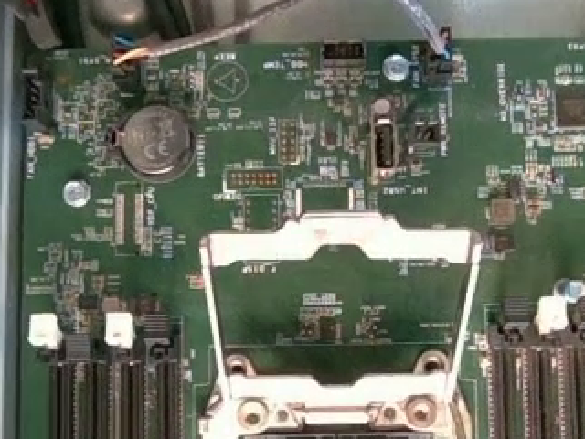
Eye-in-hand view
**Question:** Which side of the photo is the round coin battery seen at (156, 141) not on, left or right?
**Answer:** right

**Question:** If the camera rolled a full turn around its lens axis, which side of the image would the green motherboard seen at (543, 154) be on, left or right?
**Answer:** right

